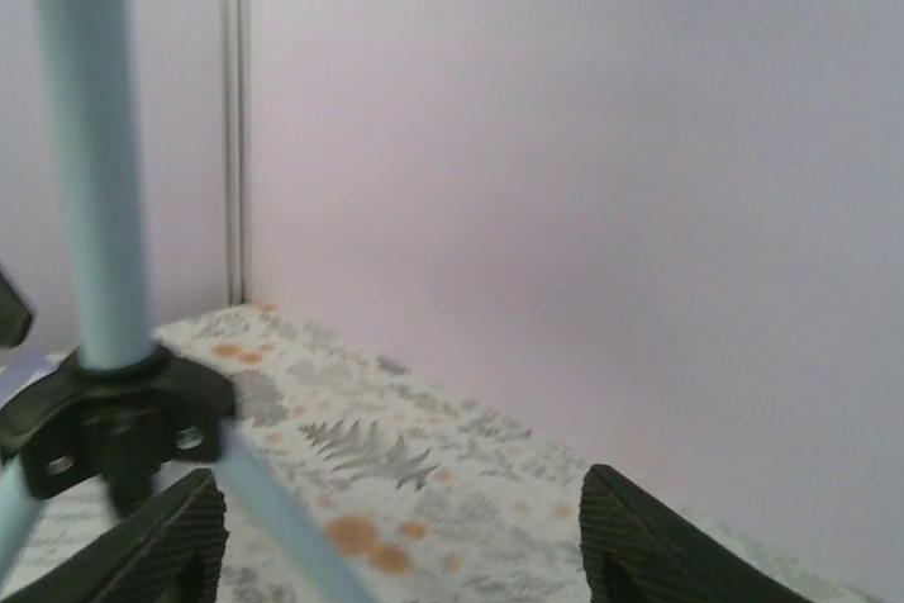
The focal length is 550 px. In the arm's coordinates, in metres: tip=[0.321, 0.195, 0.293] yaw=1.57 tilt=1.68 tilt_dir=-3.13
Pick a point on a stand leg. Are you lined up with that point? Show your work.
Stand leg: at (8, 522)
Going straight down, the gripper lands: below the picture
Gap right in the picture ≈ -0.101 m
Gap up in the picture ≈ 0.032 m
Picture right, in the arm's axes = (cos(yaw), sin(yaw)) = (cos(1.57), sin(1.57)) = (0.001, 1.000)
Picture up, in the arm's axes = (-sin(yaw), cos(yaw)) = (-1.000, 0.001)
Move = gap right × picture right + gap up × picture up = -0.101 × (0.001, 1.000) + 0.032 × (-1.000, 0.001) = (-0.032, -0.101) m
Goal = tip + move = (0.321, 0.195) + (-0.032, -0.101) = (0.289, 0.094) m
Distance to move = √((-0.032)² + (-0.101)²) = 0.106 m
Lined up (within 0.02 m)? 0.106 ≥ 0.02, so no
